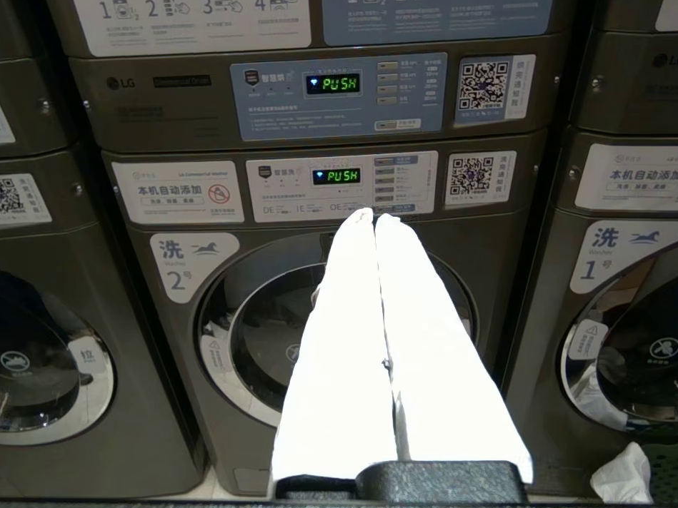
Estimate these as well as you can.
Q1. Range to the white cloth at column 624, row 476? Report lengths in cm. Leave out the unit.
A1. 97.6

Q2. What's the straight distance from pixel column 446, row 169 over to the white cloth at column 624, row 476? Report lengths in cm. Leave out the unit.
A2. 77.9

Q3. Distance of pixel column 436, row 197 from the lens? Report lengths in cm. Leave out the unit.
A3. 74.2

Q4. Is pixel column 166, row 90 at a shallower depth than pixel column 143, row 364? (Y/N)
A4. Y.

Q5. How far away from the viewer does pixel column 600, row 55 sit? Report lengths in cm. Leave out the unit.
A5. 63.5

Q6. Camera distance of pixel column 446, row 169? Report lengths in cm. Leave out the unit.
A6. 71.4

